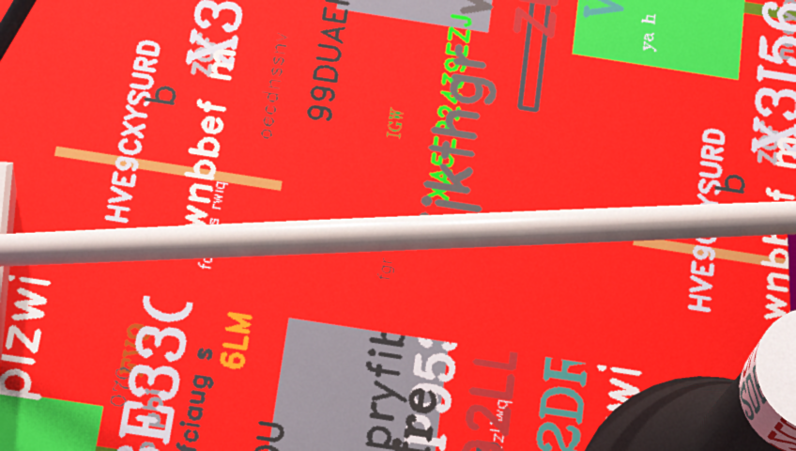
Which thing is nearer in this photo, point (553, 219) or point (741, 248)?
point (553, 219)

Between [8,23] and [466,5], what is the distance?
210mm

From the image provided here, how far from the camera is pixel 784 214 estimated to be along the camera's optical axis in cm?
65.9

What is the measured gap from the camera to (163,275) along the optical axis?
87.3 cm

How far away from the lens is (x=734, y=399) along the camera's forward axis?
579 millimetres

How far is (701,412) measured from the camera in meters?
0.62

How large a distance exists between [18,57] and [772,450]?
41.3 cm

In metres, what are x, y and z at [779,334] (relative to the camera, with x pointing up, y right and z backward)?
(-0.024, 0.086, -0.560)

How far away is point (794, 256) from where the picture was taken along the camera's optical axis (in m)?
0.89

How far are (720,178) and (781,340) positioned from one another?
1.156 ft

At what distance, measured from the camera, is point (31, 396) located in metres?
0.85

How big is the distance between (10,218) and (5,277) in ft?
0.07

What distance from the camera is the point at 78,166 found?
2.906 ft

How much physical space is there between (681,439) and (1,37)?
0.28m

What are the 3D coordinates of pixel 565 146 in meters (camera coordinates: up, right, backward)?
(0.029, 0.061, -0.907)

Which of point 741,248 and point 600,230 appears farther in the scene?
point 741,248

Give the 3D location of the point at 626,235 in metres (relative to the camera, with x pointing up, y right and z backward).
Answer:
(-0.003, 0.059, -0.641)

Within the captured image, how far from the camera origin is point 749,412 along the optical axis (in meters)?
0.57

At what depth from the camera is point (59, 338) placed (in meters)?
0.86

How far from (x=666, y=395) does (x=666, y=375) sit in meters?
0.22
